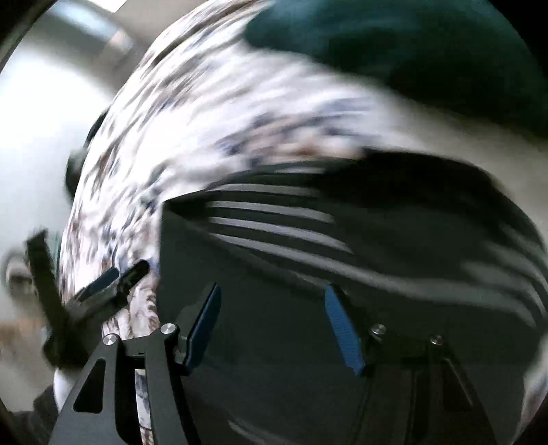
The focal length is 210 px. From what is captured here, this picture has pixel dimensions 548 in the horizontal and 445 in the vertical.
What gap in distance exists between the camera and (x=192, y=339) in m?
0.067

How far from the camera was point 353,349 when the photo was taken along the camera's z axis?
0.065 m

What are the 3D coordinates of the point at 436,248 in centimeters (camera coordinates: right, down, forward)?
(13.5, 1.3, 13.5)

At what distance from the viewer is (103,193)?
343 mm

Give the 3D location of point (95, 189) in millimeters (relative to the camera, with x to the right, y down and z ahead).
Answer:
(-457, -110, 387)

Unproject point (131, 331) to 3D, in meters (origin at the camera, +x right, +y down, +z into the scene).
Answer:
(-0.212, 0.147, 0.235)

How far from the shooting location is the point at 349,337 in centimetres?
7.2

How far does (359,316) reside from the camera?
0.079 metres

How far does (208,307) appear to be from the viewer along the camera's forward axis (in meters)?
0.089

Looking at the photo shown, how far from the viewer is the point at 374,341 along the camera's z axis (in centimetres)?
6.4

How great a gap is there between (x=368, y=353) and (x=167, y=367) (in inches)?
2.63

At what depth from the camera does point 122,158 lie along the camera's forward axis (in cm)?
33.0

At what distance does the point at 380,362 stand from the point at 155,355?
76 mm

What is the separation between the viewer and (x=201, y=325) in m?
0.078
